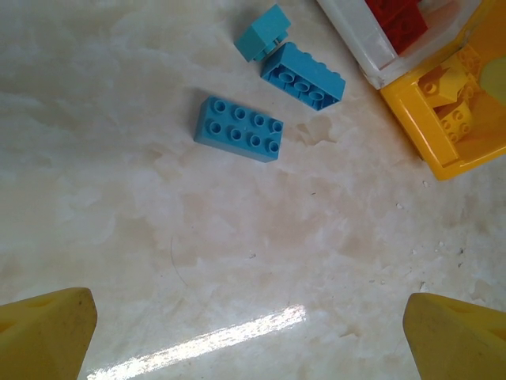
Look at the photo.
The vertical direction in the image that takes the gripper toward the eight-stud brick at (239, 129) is up.
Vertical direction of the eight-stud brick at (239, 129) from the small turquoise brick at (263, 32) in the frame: down
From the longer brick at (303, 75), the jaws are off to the left as seen in the photo.
